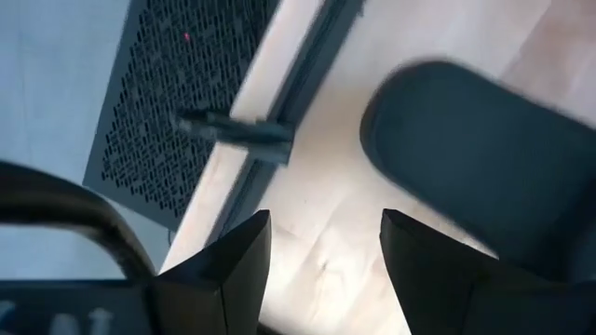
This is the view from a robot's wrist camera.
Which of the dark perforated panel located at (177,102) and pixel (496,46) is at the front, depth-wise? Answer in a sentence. Checking the dark perforated panel located at (177,102) against pixel (496,46), the one with less depth is pixel (496,46).
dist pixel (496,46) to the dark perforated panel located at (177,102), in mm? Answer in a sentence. The real-world distance between pixel (496,46) and the dark perforated panel located at (177,102) is approximately 465 mm.
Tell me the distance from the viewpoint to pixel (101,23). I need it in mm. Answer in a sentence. The camera sees pixel (101,23) at a depth of 1094 mm.
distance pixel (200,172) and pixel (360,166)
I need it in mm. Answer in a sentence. Measured point to point, pixel (200,172) and pixel (360,166) are 386 mm apart.
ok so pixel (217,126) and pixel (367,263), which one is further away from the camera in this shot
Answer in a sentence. Ranking pixel (217,126) and pixel (367,263) by depth, the farther comes out as pixel (367,263).
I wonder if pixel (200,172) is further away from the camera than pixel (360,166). Yep
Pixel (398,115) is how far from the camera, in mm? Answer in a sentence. The camera is separated from pixel (398,115) by 171 mm.
